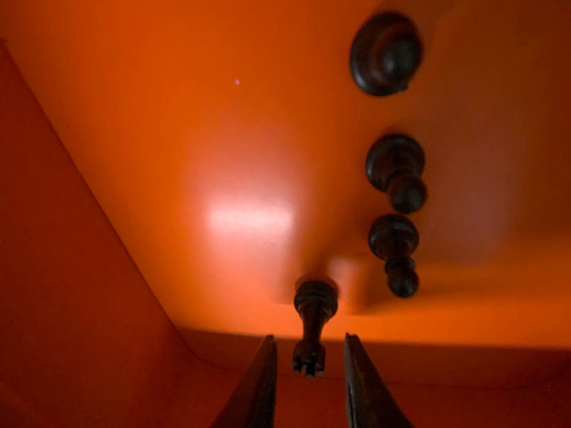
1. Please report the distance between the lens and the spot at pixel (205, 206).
9.0cm
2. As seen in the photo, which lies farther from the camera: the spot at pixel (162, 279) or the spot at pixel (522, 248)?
the spot at pixel (162, 279)
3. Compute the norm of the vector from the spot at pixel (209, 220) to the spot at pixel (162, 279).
4.4cm
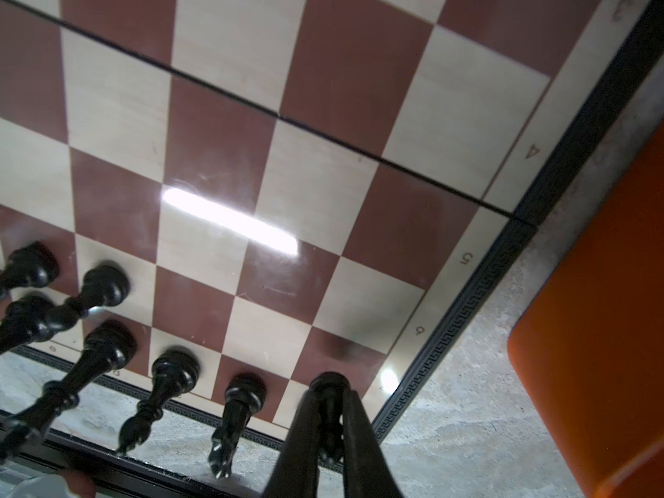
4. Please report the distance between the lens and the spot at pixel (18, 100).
8.4cm
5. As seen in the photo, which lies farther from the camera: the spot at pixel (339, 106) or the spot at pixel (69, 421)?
the spot at pixel (69, 421)
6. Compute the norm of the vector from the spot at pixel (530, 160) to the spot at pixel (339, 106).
5.3cm
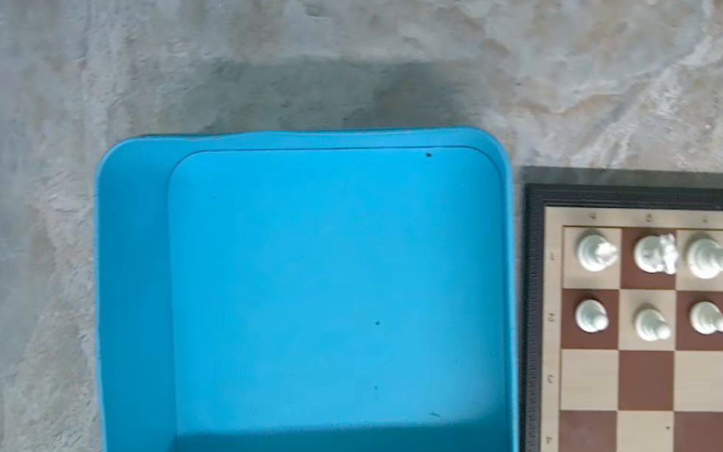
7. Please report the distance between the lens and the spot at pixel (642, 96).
25.8cm
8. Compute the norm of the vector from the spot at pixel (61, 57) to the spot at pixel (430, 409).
27.3cm
